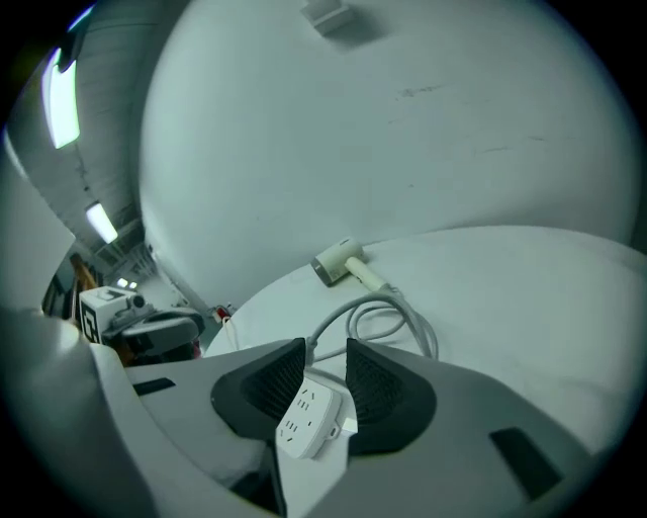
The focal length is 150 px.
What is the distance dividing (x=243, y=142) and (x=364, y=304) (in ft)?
1.867

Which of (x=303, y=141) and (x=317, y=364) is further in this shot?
(x=303, y=141)

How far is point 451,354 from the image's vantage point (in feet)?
0.442

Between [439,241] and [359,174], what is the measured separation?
24.1 cm

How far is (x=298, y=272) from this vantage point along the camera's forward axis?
50.7 centimetres

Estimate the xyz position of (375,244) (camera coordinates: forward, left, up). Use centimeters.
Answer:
(41.7, -14.6, 4.7)

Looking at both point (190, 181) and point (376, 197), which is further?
point (190, 181)

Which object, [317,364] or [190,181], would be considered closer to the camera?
[317,364]

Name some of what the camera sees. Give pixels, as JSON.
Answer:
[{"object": "cable", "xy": [384, 313]}]

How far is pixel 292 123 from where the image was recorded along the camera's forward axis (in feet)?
0.996

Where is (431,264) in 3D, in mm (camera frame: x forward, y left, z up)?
(258, -206, -7)

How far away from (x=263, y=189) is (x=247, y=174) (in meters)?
0.083

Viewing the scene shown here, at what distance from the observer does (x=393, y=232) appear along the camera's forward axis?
0.384 meters

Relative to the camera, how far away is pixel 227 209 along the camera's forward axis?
59.1 centimetres

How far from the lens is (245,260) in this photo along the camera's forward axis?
0.769 m

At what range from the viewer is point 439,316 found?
7.10 inches

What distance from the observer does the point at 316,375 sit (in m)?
0.196

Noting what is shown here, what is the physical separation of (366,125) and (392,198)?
6.93 inches
